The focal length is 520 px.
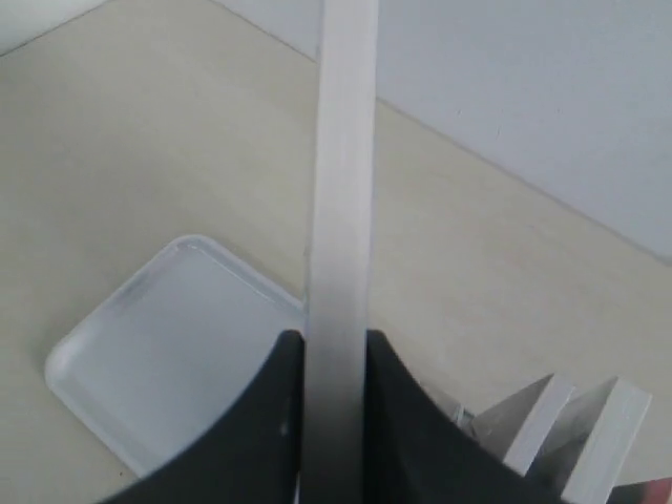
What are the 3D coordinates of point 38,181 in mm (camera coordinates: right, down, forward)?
(-334, -56, 589)

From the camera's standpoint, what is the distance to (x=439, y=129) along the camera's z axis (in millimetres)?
641

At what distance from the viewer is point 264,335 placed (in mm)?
489

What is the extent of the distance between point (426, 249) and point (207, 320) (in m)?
0.236

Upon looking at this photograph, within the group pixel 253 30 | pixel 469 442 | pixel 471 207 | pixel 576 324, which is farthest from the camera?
pixel 253 30

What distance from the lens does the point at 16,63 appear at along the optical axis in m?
0.701

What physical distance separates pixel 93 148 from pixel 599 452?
0.590 meters

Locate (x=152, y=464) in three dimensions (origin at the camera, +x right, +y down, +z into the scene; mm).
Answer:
(-148, 190, 426)

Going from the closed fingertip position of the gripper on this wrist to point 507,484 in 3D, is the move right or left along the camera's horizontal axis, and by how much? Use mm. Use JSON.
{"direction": "right", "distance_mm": 22}

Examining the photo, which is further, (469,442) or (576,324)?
(576,324)

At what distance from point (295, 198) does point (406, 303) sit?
0.173 meters

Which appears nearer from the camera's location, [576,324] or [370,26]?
[370,26]

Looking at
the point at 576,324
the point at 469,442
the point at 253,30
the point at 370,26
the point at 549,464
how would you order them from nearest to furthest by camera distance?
the point at 469,442, the point at 370,26, the point at 549,464, the point at 576,324, the point at 253,30

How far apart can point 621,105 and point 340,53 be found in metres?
0.460

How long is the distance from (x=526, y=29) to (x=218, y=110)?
0.372m

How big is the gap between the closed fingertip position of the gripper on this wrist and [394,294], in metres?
0.404

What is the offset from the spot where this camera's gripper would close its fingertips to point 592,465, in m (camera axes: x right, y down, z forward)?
(0.119, 0.076, 0.120)

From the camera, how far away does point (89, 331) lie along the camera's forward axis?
1.592ft

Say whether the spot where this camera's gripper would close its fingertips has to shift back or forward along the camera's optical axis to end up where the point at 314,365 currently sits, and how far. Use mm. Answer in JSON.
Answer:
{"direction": "back", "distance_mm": 28}

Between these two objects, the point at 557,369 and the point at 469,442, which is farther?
the point at 557,369

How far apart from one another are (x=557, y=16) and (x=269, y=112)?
1.141 feet

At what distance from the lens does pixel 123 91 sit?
675 mm

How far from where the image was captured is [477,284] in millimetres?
528

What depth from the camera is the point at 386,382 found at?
0.092m

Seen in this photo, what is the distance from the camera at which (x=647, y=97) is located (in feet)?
1.479

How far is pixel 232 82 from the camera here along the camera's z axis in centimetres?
69.2

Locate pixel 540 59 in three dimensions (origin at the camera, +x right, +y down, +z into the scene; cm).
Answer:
(19.4, -16.2, 49.2)
